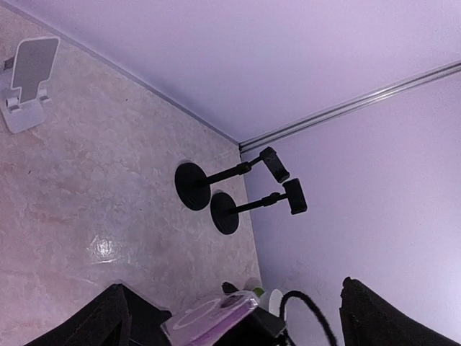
Operator: How far do the arm's fingertips sit from the pale phone stand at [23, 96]?
Robot: 13.5 inches
